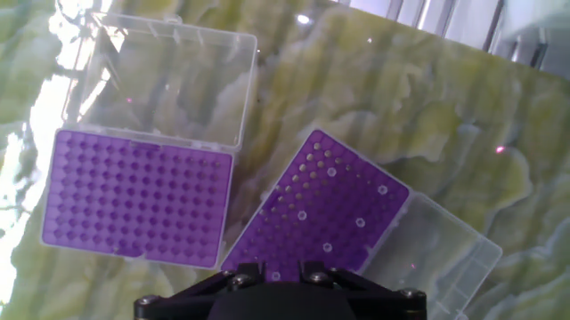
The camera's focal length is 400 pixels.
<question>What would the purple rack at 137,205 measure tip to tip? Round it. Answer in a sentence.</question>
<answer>At its longest, the purple rack at 137,205 measures roughly 12 cm.</answer>
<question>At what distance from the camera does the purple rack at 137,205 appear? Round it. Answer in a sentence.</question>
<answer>The range from the camera to the purple rack at 137,205 is 27 cm.</answer>
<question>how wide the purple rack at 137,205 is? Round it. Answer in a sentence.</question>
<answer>To grasp the purple rack at 137,205, the gripper must open about 8 cm.</answer>
